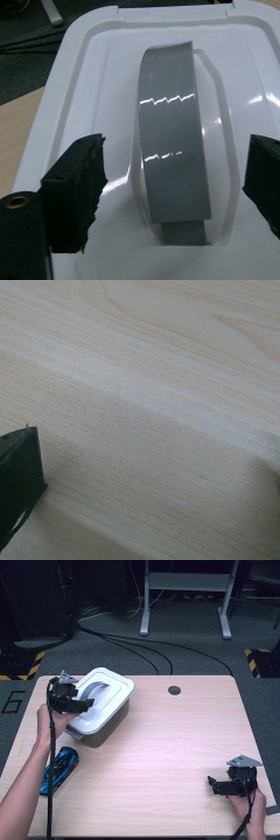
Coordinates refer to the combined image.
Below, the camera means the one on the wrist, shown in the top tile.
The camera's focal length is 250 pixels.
Question: I'm checking: the point at (33, 111) further than 200 mm from the camera? Return a boolean.
Answer: True

Question: how far the point at (247, 227) from the point at (5, 128)
Answer: Approx. 298 mm.

Question: Has the point at (37, 13) got more than 3000 mm of space between it and the camera? Return a boolean.
Answer: False

Question: When you look at this picture and think about how far things are from the camera, which would you say is nearer, the point at (231, 251) or the point at (5, 128)?
Answer: The point at (231, 251).

Question: Is distance camera to the point at (247, 227) smaller than 370 mm? Return a boolean.
Answer: True

